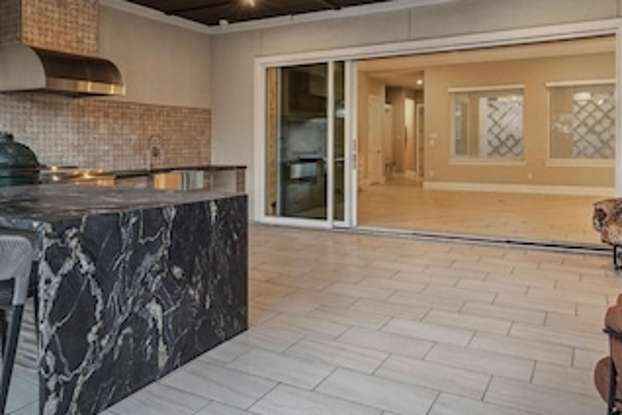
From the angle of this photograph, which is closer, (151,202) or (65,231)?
(65,231)

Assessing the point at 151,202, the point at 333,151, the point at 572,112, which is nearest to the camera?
the point at 151,202

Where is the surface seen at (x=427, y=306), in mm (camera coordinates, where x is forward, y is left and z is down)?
(3510, -849, 679)

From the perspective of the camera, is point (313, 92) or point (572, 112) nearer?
point (313, 92)

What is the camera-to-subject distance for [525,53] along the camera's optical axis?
942cm

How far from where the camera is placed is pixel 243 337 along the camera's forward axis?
121 inches

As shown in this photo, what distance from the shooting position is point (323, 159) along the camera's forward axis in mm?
6590

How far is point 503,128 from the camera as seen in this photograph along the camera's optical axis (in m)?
10.6

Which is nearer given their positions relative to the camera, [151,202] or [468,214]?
[151,202]

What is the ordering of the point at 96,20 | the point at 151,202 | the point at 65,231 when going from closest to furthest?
the point at 65,231
the point at 151,202
the point at 96,20

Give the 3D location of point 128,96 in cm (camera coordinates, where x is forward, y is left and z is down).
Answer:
(611, 225, -142)

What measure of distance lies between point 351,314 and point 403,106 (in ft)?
37.2

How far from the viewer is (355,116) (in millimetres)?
6277

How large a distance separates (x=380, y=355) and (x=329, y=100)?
13.9 ft

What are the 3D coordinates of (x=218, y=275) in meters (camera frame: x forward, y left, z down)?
(2.93, 0.52, 0.37)

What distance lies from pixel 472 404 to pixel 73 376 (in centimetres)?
172

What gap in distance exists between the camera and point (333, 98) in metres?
6.33

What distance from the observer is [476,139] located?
10.9 meters

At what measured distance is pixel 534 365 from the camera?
259 centimetres

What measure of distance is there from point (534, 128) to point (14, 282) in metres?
10.2

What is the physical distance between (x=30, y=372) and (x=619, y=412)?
105 inches

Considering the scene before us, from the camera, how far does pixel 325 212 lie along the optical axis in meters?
6.65

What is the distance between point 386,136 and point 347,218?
7.17m
